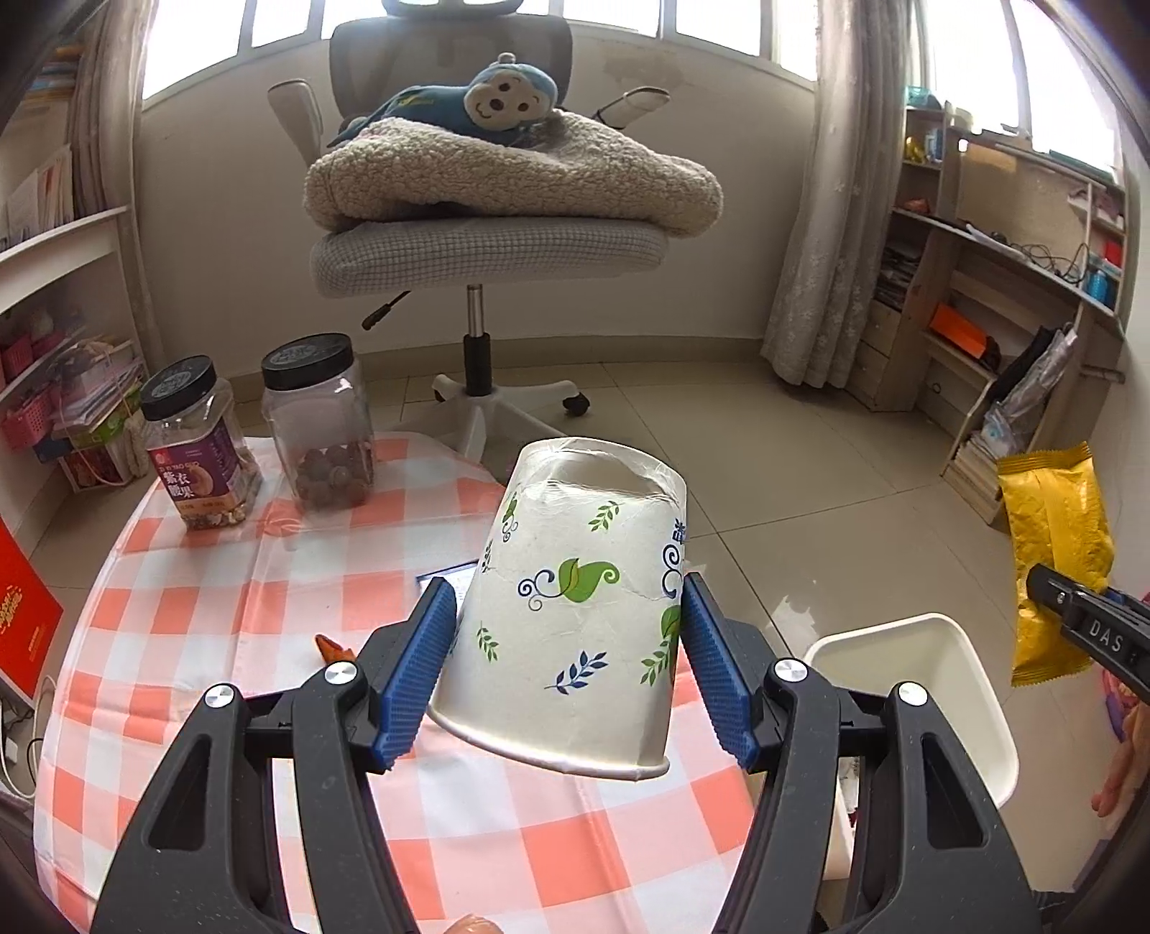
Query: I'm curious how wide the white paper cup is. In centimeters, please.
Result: 5.1
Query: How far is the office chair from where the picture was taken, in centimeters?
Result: 41.8
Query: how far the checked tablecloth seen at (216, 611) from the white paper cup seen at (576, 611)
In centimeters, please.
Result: 38.5
